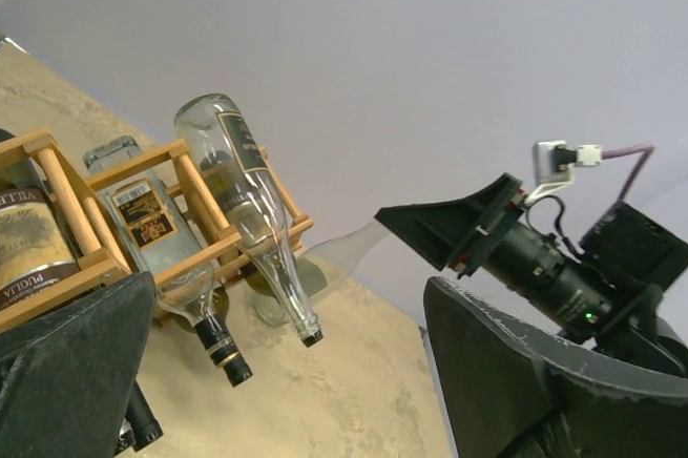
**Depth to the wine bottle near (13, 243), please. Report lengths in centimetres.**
About 34.4 centimetres from the camera.

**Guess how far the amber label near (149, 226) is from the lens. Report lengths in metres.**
Maybe 0.485 metres.

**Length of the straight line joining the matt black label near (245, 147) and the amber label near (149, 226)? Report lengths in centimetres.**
About 13.8 centimetres apart.

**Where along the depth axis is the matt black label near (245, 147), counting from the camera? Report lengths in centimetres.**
About 52.6 centimetres from the camera.

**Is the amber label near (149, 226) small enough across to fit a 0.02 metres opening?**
no

